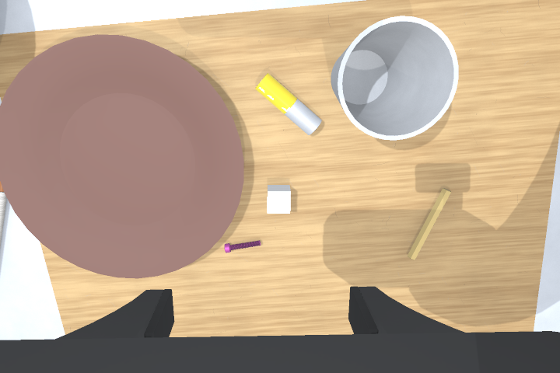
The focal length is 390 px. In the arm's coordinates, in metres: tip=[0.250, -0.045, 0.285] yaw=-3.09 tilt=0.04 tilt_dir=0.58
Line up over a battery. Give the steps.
Battery: pixel (288, 104)
Going straight down, the gripper lands at: (269, 148)
Gap right in the picture ≈ 0.018 m
Gap up in the picture ≈ 0.043 m
Picture right, in the arm's axes = (cos(yaw), sin(yaw)) = (cos(-3.09), sin(-3.09)) = (-0.999, -0.052)
Picture up, in the arm's axes = (-sin(yaw), cos(yaw)) = (0.052, -0.999)
Move = gap right × picture right + gap up × picture up = 0.018 × (-0.999, -0.052) + 0.043 × (0.052, -0.999) = (-0.016, -0.044) m
New position = tip + move = (0.250, -0.045) + (-0.016, -0.044) = (0.234, -0.089) m
Distance to move = √((-0.016)² + (-0.044)²) = 0.047 m
Lined up to begin with (within 0.02 m)? 0.047 ≥ 0.02, so no
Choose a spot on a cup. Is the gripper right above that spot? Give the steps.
Cup: pixel (397, 78)
Going straight down, the gripper lands at: (269, 148)
Gap right in the picture ≈ 0.109 m
Gap up in the picture ≈ 0.065 m
Picture right, in the arm's axes = (cos(yaw), sin(yaw)) = (cos(-3.09), sin(-3.09)) = (-0.999, -0.052)
Picture up, in the arm's axes = (-sin(yaw), cos(yaw)) = (0.052, -0.999)
Move = gap right × picture right + gap up × picture up = 0.109 × (-0.999, -0.052) + 0.065 × (0.052, -0.999) = (-0.106, -0.071) m
New position = tip + move = (0.250, -0.045) + (-0.106, -0.071) = (0.144, -0.116) m
Distance to move = √((-0.106)² + (-0.071)²) = 0.128 m
Lined up (within 0.02 m)? 0.128 ≥ 0.02, so no
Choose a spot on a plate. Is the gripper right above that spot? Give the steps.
Plate: pixel (118, 156)
Going straight down, the gripper lands at: (269, 148)
Gap right in the picture ≈ -0.145 m
Gap up in the picture ≈ -0.008 m
Picture right, in the arm's axes = (cos(yaw), sin(yaw)) = (cos(-3.09), sin(-3.09)) = (-0.999, -0.052)
Picture up, in the arm's axes = (-sin(yaw), cos(yaw)) = (0.052, -0.999)
Move = gap right × picture right + gap up × picture up = -0.145 × (-0.999, -0.052) + (-0.008) × (0.052, -0.999) = (0.144, 0.016) m
New position = tip + move = (0.250, -0.045) + (0.144, 0.016) = (0.394, -0.029) m
Distance to move = √(0.144² + 0.016²) = 0.145 m
Lined up (within 0.02 m)? 0.145 ≥ 0.02, so no
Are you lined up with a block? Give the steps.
Block: pixel (278, 199)
Going straight down, the gripper lands at: (269, 148)
Gap right in the picture ≈ 0.010 m
Gap up in the picture ≈ -0.045 m
Picture right, in the arm's axes = (cos(yaw), sin(yaw)) = (cos(-3.09), sin(-3.09)) = (-0.999, -0.052)
Picture up, in the arm's axes = (-sin(yaw), cos(yaw)) = (0.052, -0.999)
Move = gap right × picture right + gap up × picture up = 0.010 × (-0.999, -0.052) + (-0.045) × (0.052, -0.999) = (-0.012, 0.044) m
New position = tip + move = (0.250, -0.045) + (-0.012, 0.044) = (0.238, -0.001) m
Distance to move = √((-0.012)² + 0.044²) = 0.046 m
Lined up (within 0.02 m)? 0.046 ≥ 0.02, so no
